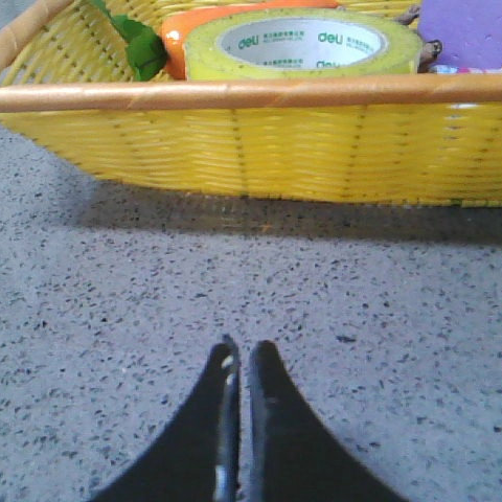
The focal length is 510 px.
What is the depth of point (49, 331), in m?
0.18
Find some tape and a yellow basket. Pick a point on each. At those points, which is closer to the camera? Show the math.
Tape: pixel (278, 42), depth ≈ 28.4 cm
Yellow basket: pixel (466, 140), depth ≈ 18.1 cm
Comparison: 18.1 < 28.4
Closer to the camera: yellow basket
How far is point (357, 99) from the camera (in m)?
0.17
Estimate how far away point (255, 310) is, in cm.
18.7
